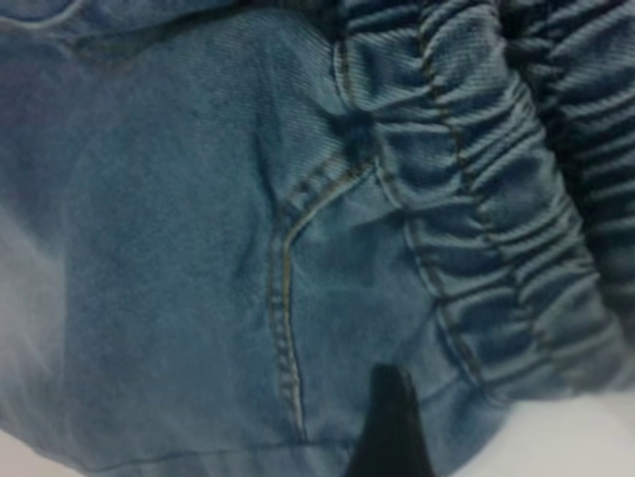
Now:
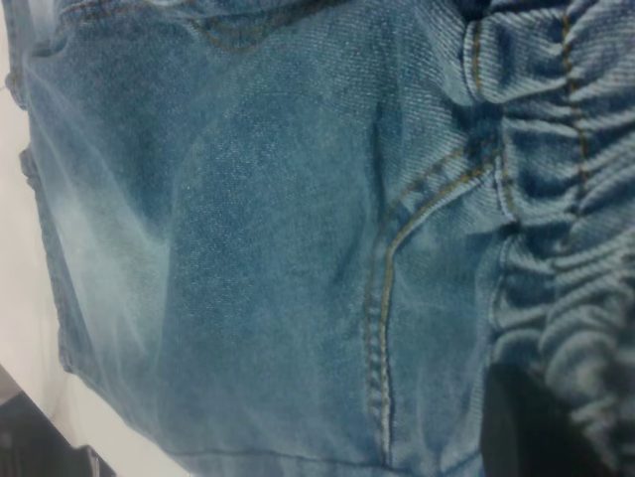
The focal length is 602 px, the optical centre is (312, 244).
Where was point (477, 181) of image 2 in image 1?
[358, 179]
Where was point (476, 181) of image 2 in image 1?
[357, 179]
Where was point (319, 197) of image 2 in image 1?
[213, 202]
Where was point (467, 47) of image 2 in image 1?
[337, 64]
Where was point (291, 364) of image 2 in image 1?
[202, 362]
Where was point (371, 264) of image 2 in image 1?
[269, 258]
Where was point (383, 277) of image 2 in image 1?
[281, 271]
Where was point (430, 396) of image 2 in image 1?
[334, 370]
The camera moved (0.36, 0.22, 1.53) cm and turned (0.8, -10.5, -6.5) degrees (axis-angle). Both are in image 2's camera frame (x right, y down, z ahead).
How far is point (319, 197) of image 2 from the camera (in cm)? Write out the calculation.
In image 1: (213, 202)
Lens distortion: small
Corrected for the turn = (213, 202) rotated by (-0.8, 10.5, 6.5) degrees = (329, 206)
Shift in x = 329 - 319 = 10 px
Pixels from centre = 329 - 312 = 17 px
Depth = (focal length * move right - pixels from centre * move ahead) / shift = (602 * 0.36 - 17 * 1.53) / 10 = (216.72 - 26.01) / 10 = 190.71 / 10 = 19.1 cm
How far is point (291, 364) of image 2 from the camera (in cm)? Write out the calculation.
In image 1: (202, 362)
Lens distortion: small
Corrected for the turn = (202, 362) rotated by (-0.8, 10.5, 6.5) degrees = (300, 362)
Shift in x = 300 - 291 = 9 px, too small to triangulate
Estimated depth ≈ 22.7 cm
